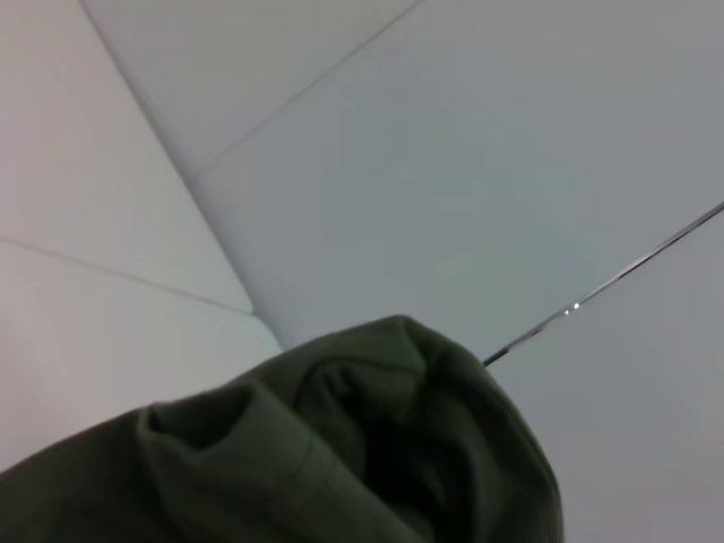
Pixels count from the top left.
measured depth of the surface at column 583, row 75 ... 27.9 in.
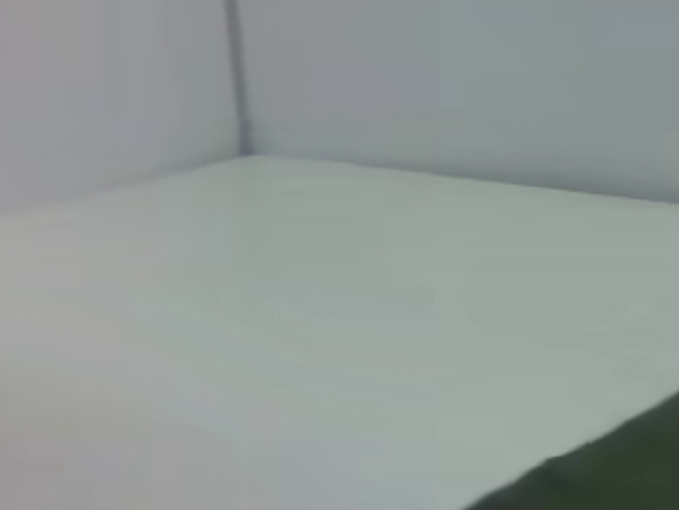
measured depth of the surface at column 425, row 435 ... 26.6 in.
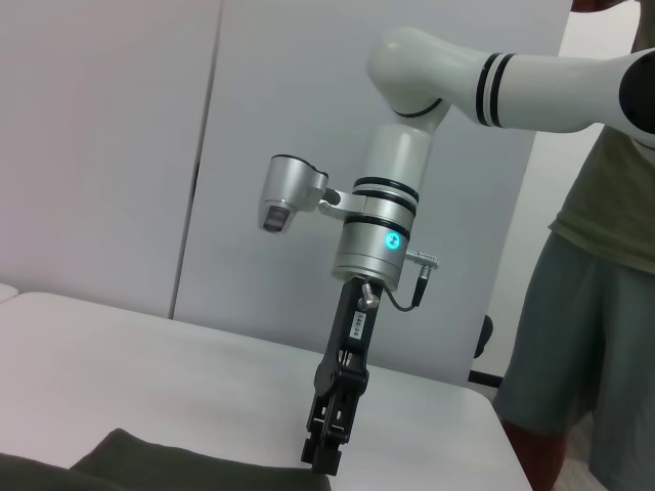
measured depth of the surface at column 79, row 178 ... 30.2 in.
